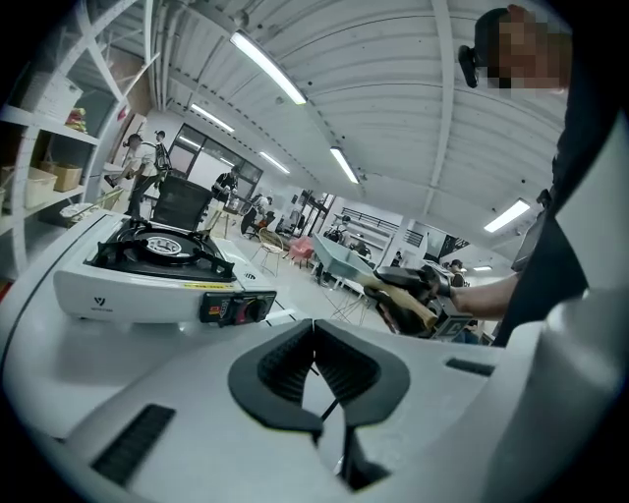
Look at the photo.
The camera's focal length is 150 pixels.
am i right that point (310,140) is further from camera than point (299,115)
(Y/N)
Y
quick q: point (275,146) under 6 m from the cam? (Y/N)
Y
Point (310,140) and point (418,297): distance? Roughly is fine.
3.5 m
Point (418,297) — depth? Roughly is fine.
0.2 m
